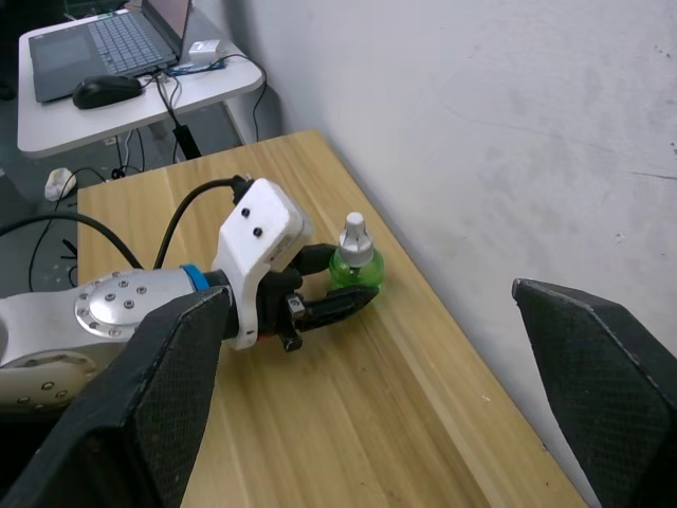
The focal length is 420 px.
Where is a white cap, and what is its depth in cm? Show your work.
Location: (355, 243)
Edge pixels: (340, 240), (371, 240)
Span in the image = 371 - 340 = 31 px
Real span ≈ 2.3 cm
Depth = focal length * real span / span in the image = 420 * 2.3 / 31 = 31.2 cm
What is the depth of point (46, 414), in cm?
22.0
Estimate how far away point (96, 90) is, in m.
0.690
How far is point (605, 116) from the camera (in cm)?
18.2
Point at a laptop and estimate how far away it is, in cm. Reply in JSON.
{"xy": [130, 44], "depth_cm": 85.7}
